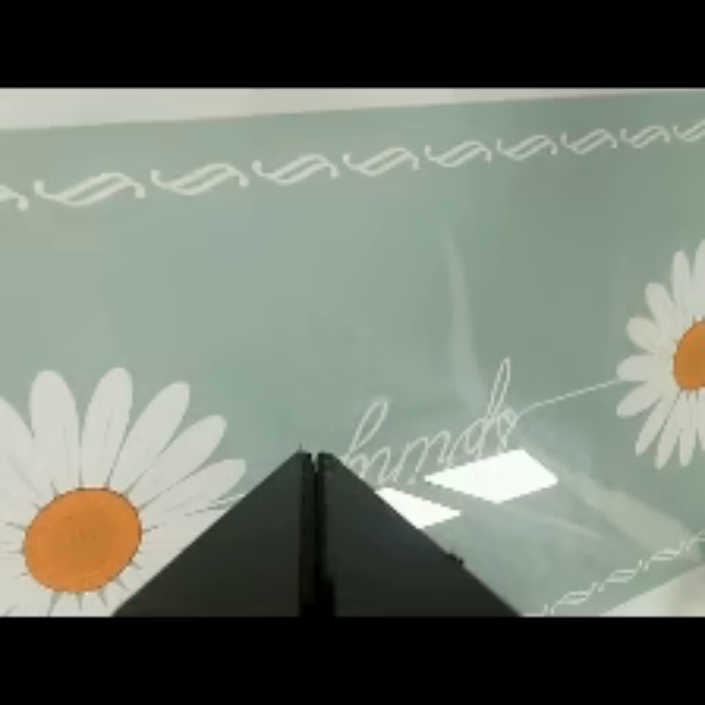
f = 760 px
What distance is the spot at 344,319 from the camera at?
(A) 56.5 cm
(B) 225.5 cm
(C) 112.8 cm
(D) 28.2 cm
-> D
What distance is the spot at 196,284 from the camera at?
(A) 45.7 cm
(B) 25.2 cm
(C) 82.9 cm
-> B
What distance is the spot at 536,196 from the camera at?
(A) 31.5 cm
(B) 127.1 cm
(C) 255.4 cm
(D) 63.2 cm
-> A
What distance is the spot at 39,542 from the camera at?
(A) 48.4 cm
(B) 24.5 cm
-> B
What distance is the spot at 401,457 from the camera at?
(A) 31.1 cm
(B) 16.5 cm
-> A
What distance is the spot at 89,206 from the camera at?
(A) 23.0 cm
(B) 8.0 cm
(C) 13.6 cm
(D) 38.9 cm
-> A
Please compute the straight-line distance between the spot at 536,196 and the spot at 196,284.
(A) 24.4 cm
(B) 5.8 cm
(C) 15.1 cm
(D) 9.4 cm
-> C
